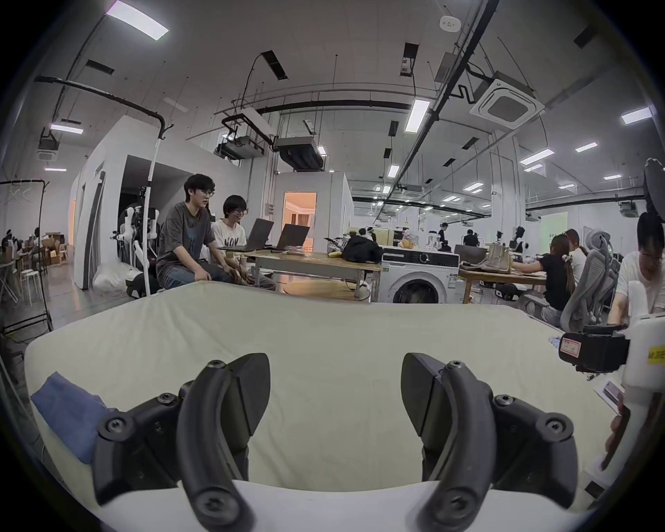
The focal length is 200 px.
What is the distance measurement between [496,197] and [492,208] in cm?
41.6

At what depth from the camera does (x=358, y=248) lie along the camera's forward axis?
1.248 meters

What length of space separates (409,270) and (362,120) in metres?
6.509

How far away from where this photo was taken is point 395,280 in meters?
1.308

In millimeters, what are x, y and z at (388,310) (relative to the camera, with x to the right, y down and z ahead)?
(258, 204, 879)

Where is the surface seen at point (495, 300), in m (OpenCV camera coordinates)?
(3.388, 0.698, 3.157)

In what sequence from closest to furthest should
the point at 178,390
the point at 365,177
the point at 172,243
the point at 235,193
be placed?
the point at 178,390 → the point at 172,243 → the point at 235,193 → the point at 365,177

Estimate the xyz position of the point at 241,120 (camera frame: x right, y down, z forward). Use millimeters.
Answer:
(-2469, -3947, 3993)

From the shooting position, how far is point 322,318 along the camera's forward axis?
2.391 ft

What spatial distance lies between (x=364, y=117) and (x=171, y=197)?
20.585 ft

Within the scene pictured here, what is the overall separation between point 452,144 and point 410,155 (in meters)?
2.688

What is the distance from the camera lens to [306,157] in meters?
5.017

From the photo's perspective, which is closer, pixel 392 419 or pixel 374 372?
pixel 392 419

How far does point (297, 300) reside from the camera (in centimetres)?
94.0

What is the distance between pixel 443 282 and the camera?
1260mm

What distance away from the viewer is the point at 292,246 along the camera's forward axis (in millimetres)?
1433

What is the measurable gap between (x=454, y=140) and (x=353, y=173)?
4.364m

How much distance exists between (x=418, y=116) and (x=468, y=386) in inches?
170.86

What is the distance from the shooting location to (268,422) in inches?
9.62

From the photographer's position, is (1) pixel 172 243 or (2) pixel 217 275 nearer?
(1) pixel 172 243

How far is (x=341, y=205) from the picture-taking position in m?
6.122

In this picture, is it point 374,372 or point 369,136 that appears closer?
point 374,372

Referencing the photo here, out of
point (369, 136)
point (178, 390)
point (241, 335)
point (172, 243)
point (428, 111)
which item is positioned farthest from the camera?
point (369, 136)
